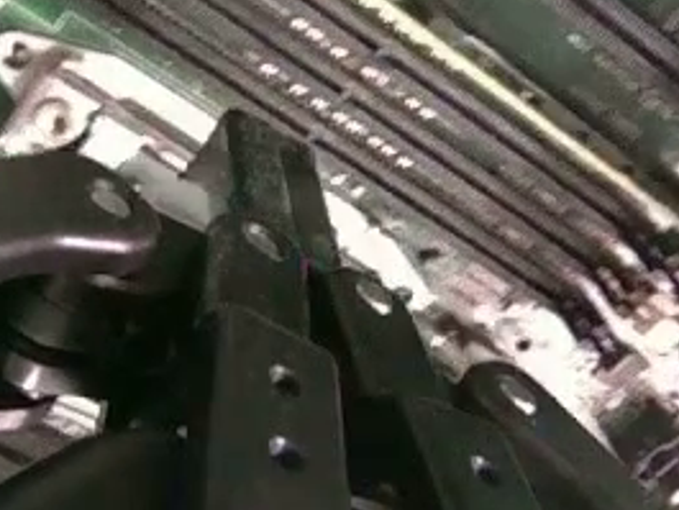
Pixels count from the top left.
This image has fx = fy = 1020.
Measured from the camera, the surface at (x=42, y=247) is 9.7 cm away.
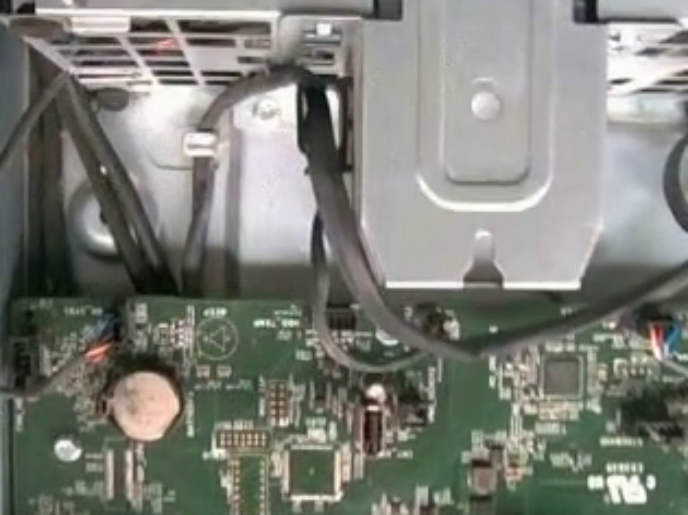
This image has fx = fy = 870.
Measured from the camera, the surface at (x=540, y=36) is 17.5 cm away.
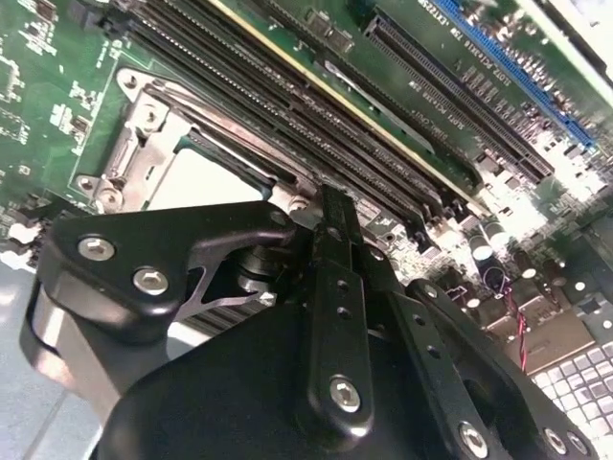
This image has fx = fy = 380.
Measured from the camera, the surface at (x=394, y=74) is 13.6 cm away.
